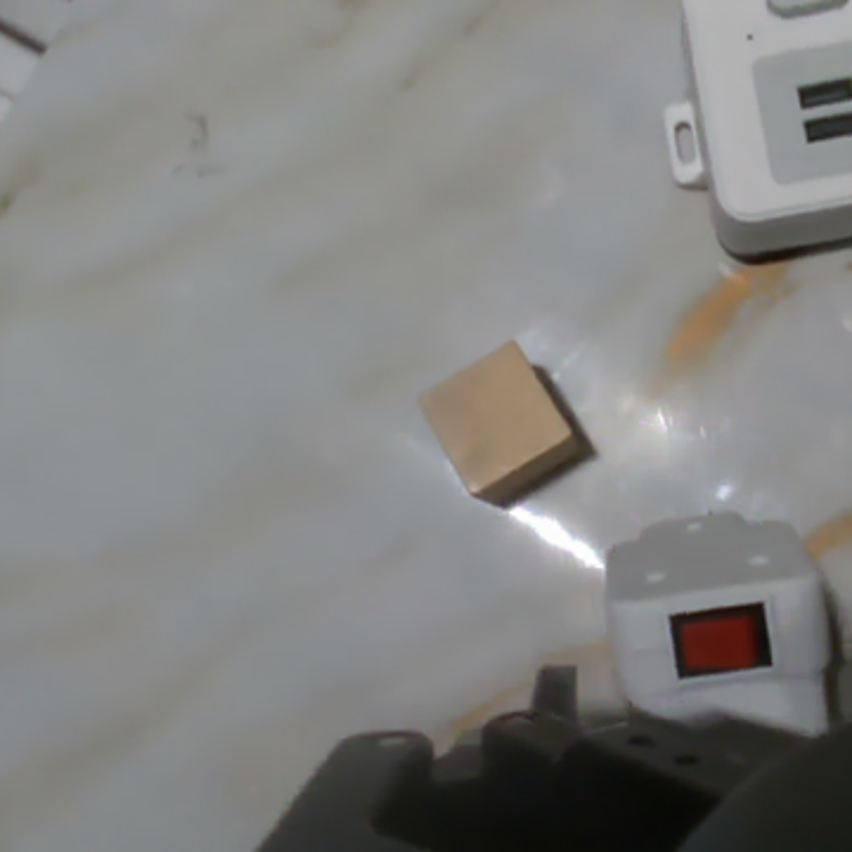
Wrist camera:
I'm curious how wide the small tan wooden cube is.
A. 2.9 centimeters B. 1.4 centimeters
=> A.
Camera distance of the small tan wooden cube?
A. 26.5 centimeters B. 42.6 centimeters
=> A.
